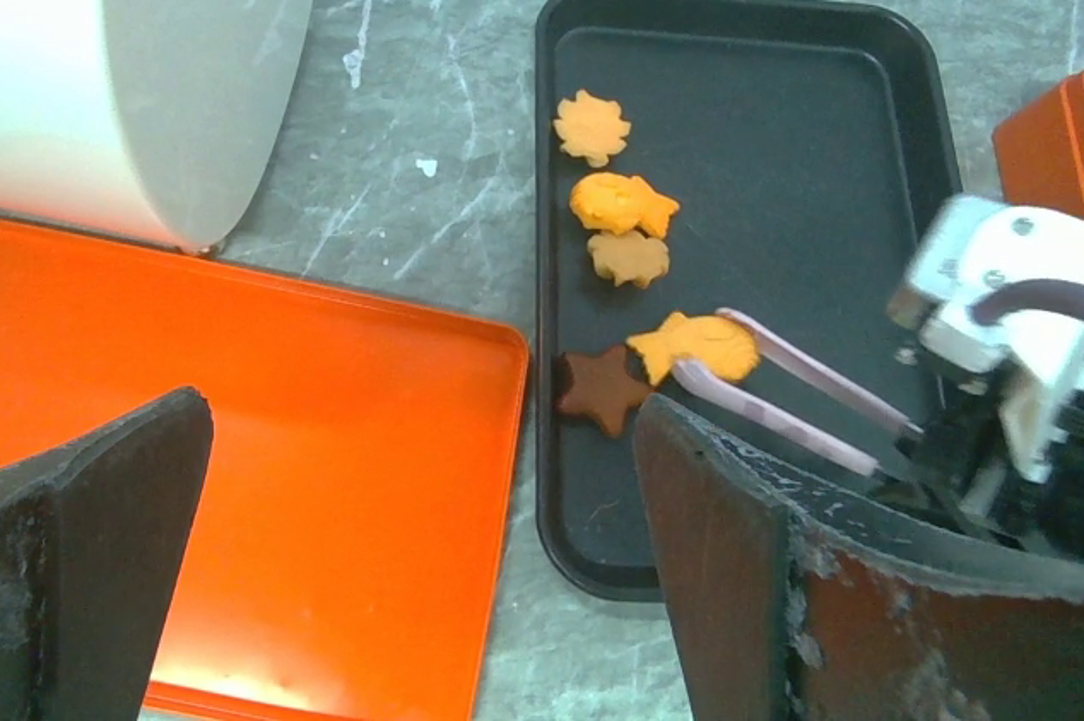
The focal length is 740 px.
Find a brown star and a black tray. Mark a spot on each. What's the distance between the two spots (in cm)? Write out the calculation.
Brown star: at (604, 392), depth: about 37.1 cm
Black tray: at (775, 89), depth: about 45.0 cm
Gap across the image: about 21.5 cm
Depth gap = 45.0 - 37.1 = 7.9 cm
Total distance = sqrt(gap across the image^2 + depth gap^2) = sqrt(21.5^2 + 7.9^2) = 22.9 cm
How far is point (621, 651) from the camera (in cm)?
34.6
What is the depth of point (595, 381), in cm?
37.2
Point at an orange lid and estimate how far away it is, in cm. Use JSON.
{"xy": [41, 327], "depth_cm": 37.2}
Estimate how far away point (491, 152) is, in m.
0.422
